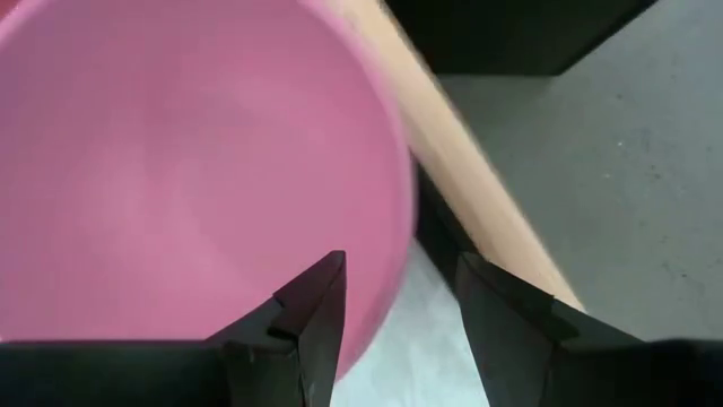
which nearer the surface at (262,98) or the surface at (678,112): the surface at (262,98)
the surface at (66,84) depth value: 5 in
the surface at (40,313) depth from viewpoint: 5 in
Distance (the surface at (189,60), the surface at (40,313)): 4 in
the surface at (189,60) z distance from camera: 6 in
